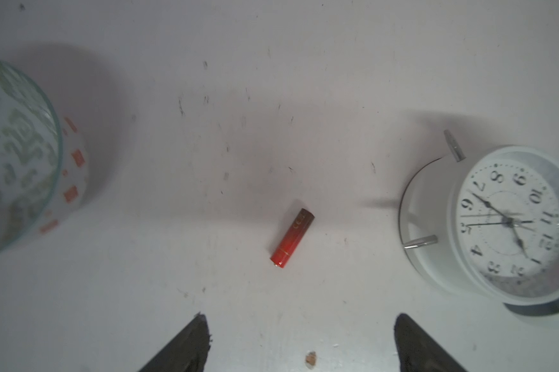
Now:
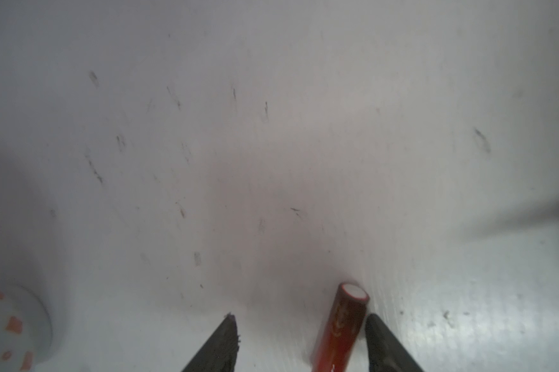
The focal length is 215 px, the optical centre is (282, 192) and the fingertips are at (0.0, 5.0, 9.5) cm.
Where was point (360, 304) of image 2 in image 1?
[311, 215]
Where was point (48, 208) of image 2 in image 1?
[130, 113]
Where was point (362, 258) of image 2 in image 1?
[315, 200]
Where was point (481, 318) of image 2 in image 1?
[359, 245]
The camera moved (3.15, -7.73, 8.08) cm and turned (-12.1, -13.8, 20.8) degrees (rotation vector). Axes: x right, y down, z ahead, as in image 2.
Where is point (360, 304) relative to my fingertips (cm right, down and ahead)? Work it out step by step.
Same point in image 1: (311, 215)
Lens distortion: small
Without the rotation = (311, 215) rotated by (12.1, 13.8, -20.8) degrees = (364, 148)
Shift in y = 148 - 304 = -156 px
Pixels from centre = 148 - 192 = -44 px
Depth = (focal length * move down - pixels from centre * move ahead) / shift = (215 * (-7.73) - (-44) * 8.08) / (-156) = (-1661.95 - (-355.52)) / (-156) = -1306.43 / (-156) = 8.4 cm
Right of the camera ≈ 3.0 cm
Down from the camera ≈ 4.0 cm
Offset = (right, down, depth) - fingertips = (3.0, 4.0, 8.4) - (0.0, 5.0, 9.5) = (3.0, -1.0, -1.1) cm
Is that point where the fingertips would close? maybe
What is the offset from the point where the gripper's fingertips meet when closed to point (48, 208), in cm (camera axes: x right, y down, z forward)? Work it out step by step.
Same point in image 1: (130, 113)
Lens distortion: small
Without the rotation = (130, 113) rotated by (12.1, 13.8, -20.8) degrees = (166, 122)
Shift in x = 166 - 48 = 118 px
Pixels from centre = 166 - 282 = -116 px
Depth = (focal length * move right - pixels from centre * move ahead) / shift = (215 * 3.15 - (-116) * 8.08) / 118 = (677.25 - (-937.28)) / 118 = 1614.53 / 118 = 13.7 cm
Right of the camera ≈ -15.0 cm
Down from the camera ≈ 0.9 cm
Offset = (right, down, depth) - fingertips = (-15.0, 0.9, 13.7) - (0.0, 5.0, 9.5) = (-15.0, -4.1, 4.2) cm
Is that point where the fingertips would close? no
